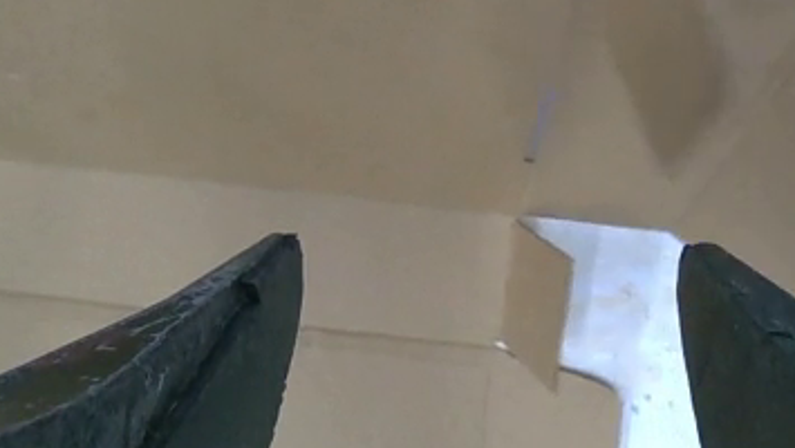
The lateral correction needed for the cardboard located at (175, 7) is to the left.
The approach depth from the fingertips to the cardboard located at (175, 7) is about 4.3 inches.
